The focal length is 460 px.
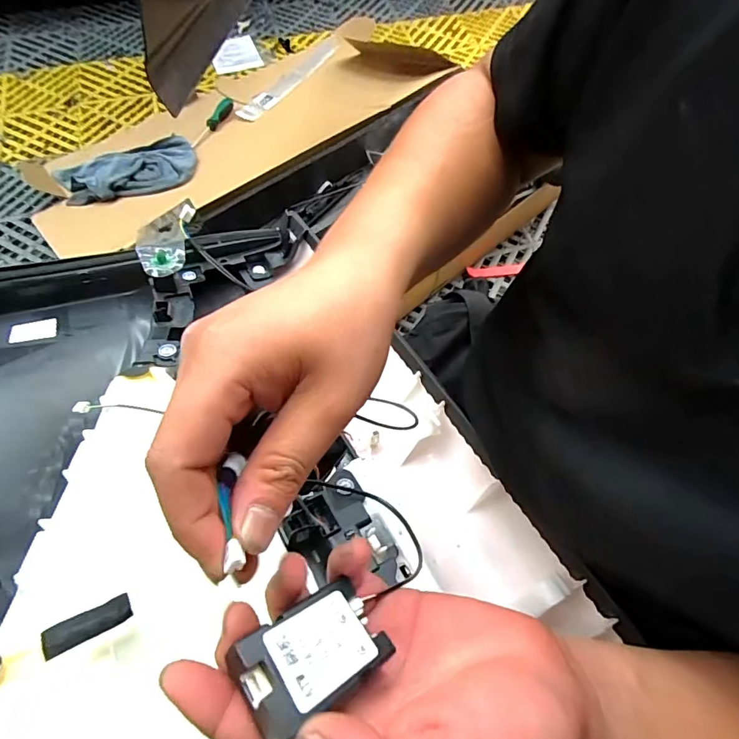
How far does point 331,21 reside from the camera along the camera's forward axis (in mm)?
1573

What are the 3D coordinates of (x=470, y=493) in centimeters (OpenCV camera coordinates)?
(8.1, 9.9, 36.5)

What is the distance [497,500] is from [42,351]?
41.5 centimetres

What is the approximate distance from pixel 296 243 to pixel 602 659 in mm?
438

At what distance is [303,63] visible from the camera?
141.5 cm

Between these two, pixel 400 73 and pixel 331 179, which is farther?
pixel 400 73

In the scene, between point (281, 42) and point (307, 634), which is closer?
point (307, 634)

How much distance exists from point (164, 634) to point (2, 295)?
373 millimetres

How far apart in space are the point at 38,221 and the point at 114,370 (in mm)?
895

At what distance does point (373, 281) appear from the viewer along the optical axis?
20.2 cm

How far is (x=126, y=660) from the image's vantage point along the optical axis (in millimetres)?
245

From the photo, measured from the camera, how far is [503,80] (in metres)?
0.298

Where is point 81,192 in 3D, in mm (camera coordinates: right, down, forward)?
(-700, -429, 1109)

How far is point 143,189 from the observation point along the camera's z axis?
1.100 meters

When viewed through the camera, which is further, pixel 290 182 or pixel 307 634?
pixel 290 182

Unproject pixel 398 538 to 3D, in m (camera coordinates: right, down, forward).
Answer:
(0.021, 0.125, 0.337)

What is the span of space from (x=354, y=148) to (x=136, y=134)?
0.618 meters

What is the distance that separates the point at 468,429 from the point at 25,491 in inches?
14.71

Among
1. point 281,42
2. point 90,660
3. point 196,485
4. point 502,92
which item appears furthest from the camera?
point 281,42

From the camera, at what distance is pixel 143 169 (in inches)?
43.87

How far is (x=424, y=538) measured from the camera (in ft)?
1.218

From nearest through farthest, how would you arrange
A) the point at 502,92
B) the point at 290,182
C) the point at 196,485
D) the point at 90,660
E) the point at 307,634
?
the point at 196,485, the point at 307,634, the point at 90,660, the point at 502,92, the point at 290,182

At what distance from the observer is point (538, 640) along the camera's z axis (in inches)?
8.01
